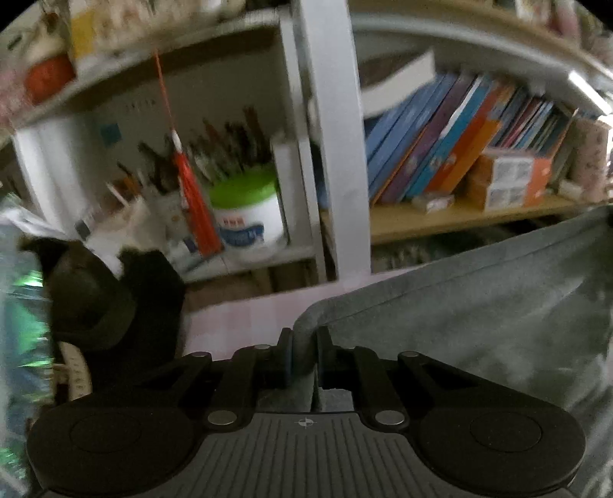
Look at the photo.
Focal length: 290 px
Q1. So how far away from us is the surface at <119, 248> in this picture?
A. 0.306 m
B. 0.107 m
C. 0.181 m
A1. A

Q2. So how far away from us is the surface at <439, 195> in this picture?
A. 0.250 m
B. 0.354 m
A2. B

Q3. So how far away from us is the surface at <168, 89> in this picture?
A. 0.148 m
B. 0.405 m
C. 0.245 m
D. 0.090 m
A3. B

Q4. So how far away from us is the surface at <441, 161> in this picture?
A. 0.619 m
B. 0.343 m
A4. B

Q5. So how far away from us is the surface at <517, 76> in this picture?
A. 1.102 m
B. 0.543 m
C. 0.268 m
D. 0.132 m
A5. C

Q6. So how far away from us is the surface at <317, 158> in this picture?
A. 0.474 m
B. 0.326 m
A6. B

